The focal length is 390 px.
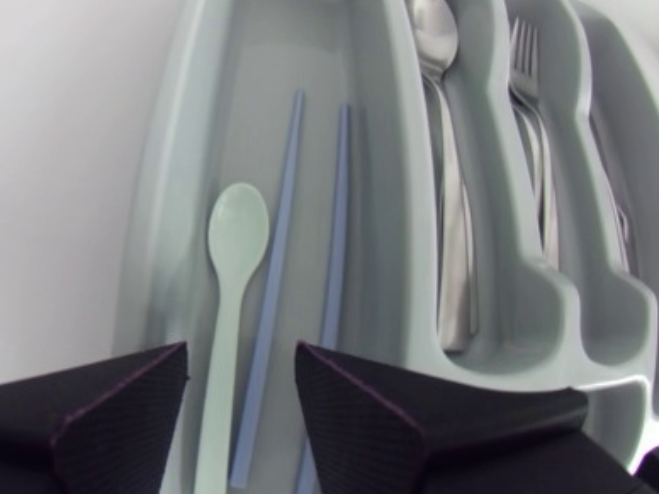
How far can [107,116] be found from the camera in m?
0.16

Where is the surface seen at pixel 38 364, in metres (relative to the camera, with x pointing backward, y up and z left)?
(-0.125, -0.052, 0.121)

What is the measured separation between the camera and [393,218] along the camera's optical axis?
126 millimetres

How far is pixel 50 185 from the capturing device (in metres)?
0.15

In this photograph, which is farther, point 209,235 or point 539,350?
point 209,235

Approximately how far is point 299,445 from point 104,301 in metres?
0.10

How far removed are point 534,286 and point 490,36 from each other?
0.13m

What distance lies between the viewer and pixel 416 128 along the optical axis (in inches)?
4.88

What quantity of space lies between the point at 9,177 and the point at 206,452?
16.6 centimetres

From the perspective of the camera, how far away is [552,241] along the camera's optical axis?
17.5 cm

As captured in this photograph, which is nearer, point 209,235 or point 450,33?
point 209,235

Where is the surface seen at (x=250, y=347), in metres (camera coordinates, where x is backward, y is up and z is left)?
(-0.145, -0.039, 0.030)

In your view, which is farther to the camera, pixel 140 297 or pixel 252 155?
pixel 252 155

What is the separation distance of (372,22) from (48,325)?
200 millimetres

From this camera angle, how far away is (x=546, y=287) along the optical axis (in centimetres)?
12.9

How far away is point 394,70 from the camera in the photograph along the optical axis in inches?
5.16

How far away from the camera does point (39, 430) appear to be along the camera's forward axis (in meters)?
0.03
